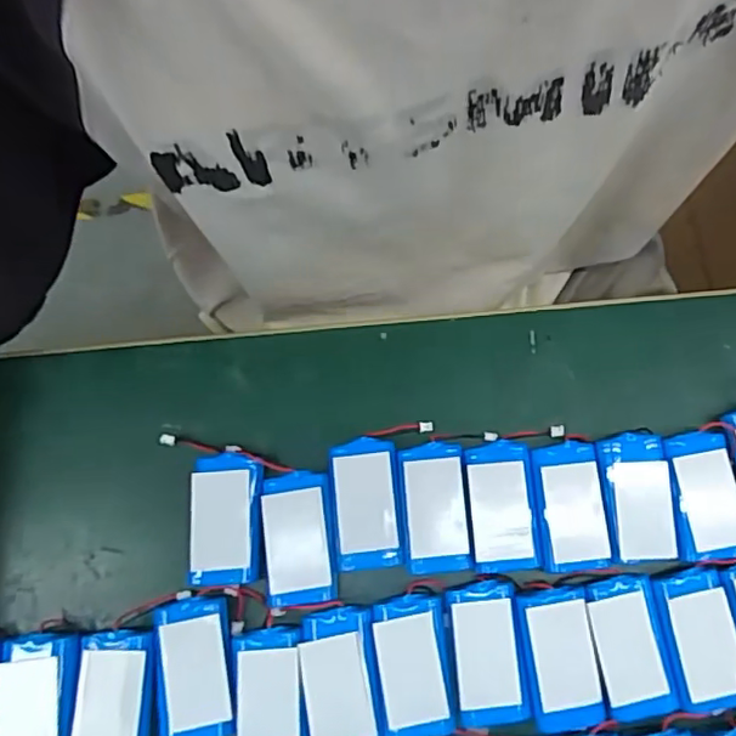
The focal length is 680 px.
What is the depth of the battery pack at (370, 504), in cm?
37.3
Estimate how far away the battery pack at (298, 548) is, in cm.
36.7
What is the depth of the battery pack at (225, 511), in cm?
36.9
